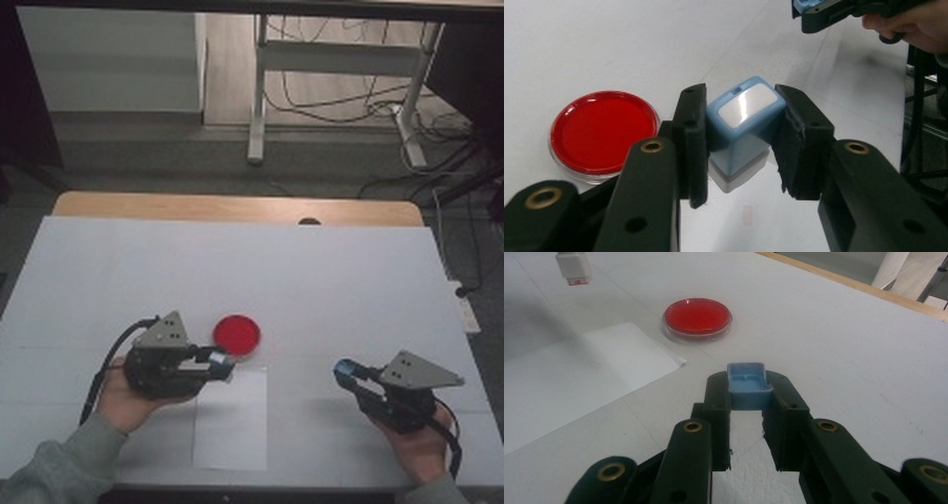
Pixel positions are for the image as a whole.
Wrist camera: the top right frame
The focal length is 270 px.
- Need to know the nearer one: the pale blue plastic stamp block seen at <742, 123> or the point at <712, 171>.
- The pale blue plastic stamp block seen at <742, 123> is nearer.
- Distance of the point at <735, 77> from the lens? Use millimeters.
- About 277 millimeters.
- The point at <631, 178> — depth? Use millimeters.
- About 60 millimeters.
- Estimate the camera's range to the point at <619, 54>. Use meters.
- Around 0.270 meters.
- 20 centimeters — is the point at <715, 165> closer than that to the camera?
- yep
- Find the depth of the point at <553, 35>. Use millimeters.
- 270 millimeters, roughly.
